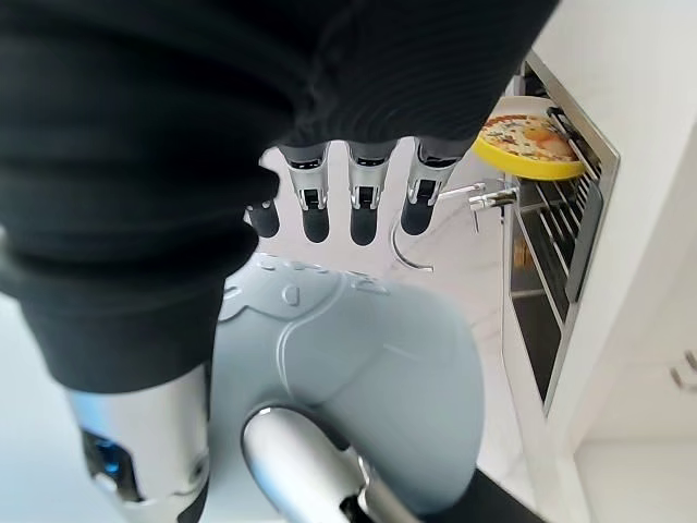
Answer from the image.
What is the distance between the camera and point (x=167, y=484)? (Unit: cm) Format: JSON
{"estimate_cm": 8.4}

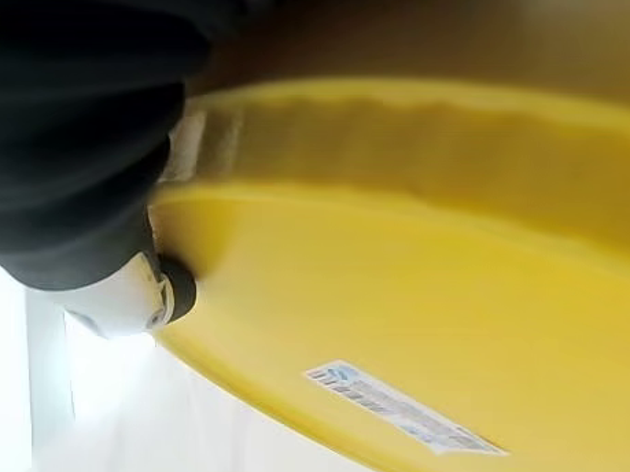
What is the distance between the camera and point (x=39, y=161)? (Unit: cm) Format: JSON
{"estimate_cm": 4.9}

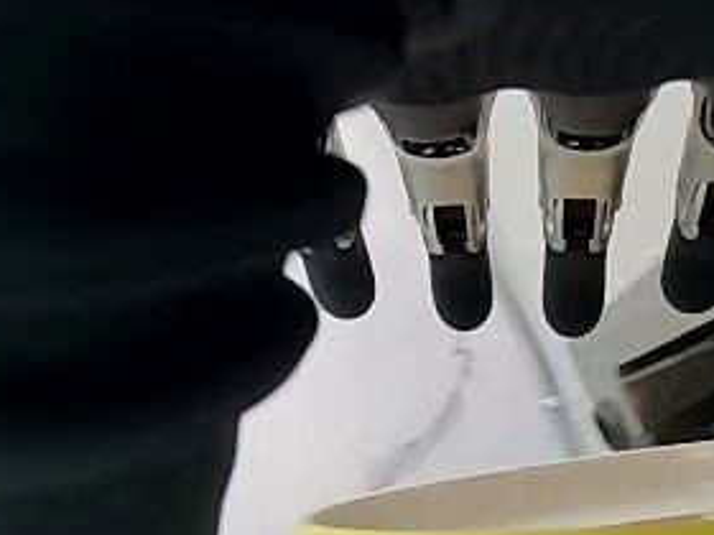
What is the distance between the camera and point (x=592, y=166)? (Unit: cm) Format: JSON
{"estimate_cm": 14.3}

